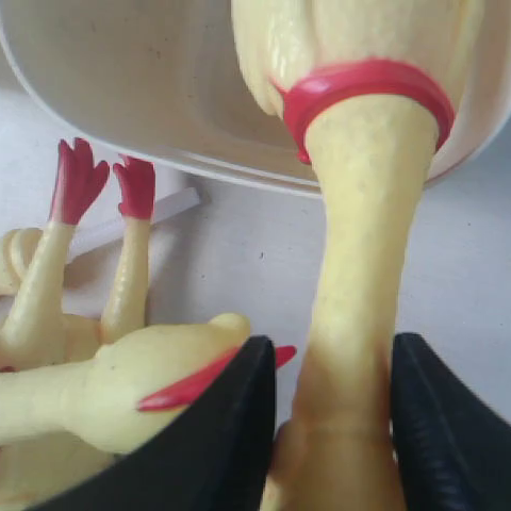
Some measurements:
Straight-line range from the fingertips to the rubber chicken at pixel (x=362, y=77): 7 centimeters.
